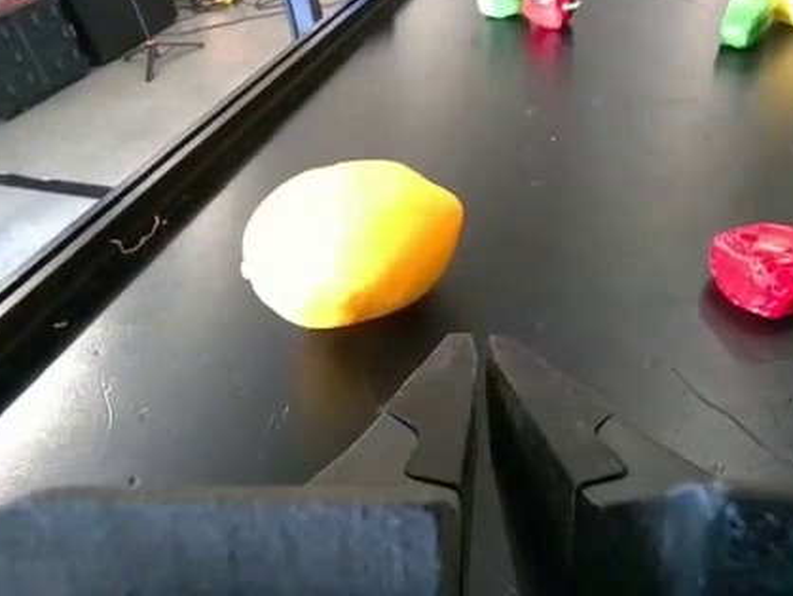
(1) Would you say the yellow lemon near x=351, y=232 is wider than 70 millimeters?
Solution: No.
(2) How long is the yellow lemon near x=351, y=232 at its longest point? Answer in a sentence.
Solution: The true length of the yellow lemon near x=351, y=232, not its pixel size, is 79 millimeters.
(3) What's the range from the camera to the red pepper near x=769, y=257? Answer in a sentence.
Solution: The red pepper near x=769, y=257 lies at roughly 202 millimeters from the camera.
